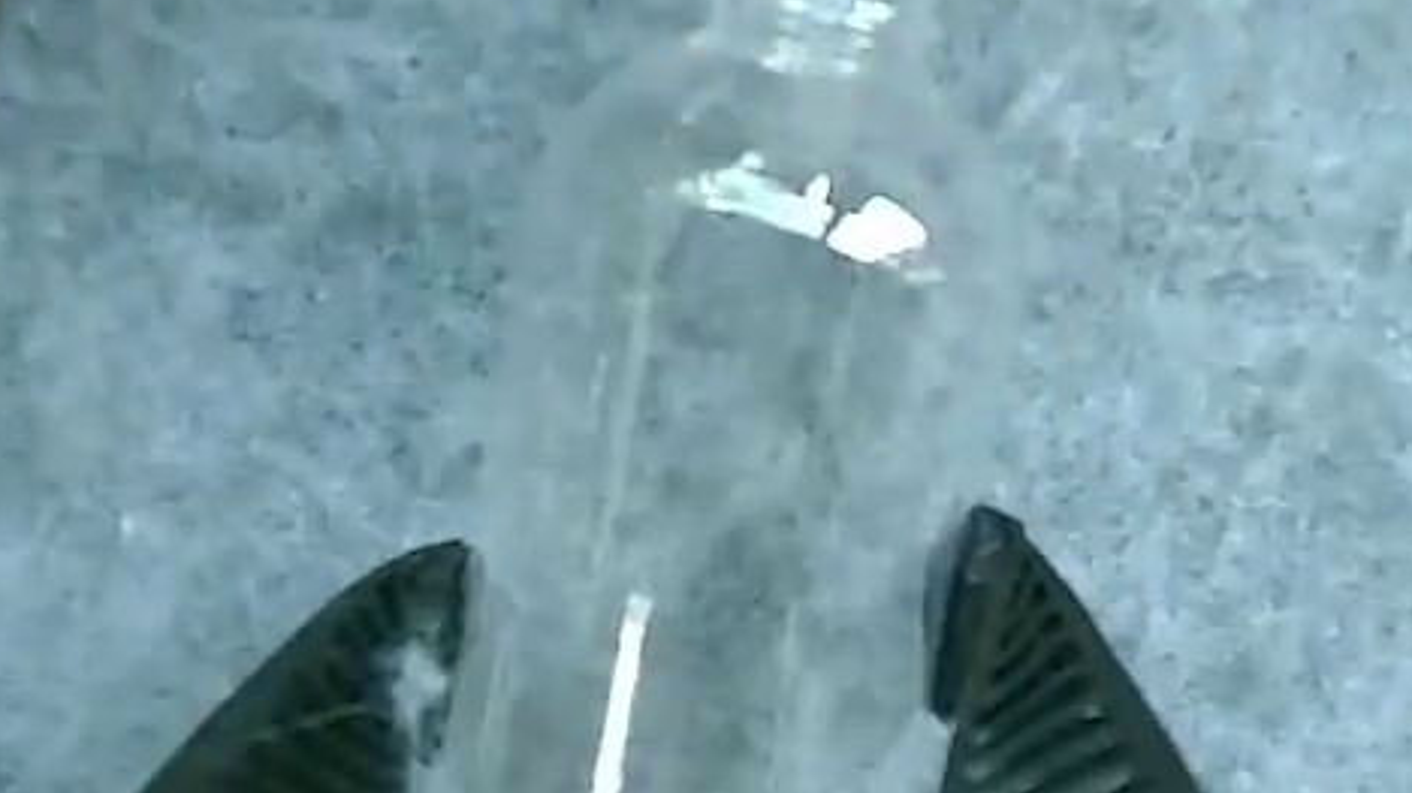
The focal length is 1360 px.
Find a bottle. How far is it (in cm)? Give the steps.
Position in the image: (749, 327)
Opposite edges: (498, 420), (966, 494)
Size in pixels = √((966 - 498)² + (494 - 420)²) = 474 px
True size ≈ 4.6 cm
Depth = focal length × true size / size in pixels = 1360 × 4.6 / 474 = 13.2 cm
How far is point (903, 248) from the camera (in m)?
0.128
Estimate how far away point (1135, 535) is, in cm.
13.9
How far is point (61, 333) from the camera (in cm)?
12.7
